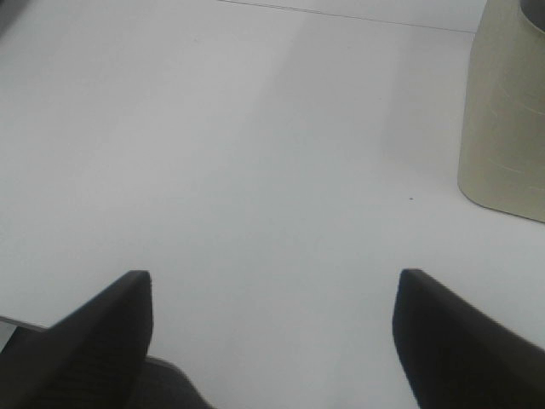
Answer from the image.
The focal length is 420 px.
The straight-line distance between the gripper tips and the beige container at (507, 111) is 0.334 meters.
